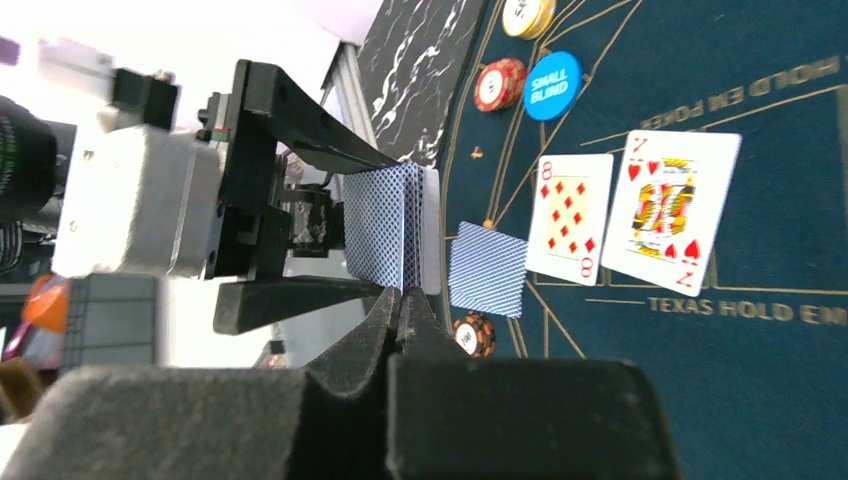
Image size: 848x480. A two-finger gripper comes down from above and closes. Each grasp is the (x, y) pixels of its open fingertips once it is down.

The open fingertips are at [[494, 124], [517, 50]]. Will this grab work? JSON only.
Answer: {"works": true}

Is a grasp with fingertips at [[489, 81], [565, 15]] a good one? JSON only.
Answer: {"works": false, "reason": "finger_hits_object"}

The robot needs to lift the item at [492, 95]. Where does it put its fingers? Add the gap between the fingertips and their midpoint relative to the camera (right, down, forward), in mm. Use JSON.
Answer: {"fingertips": [[498, 49], [503, 131]], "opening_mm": 74, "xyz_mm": [65, -131, 367]}

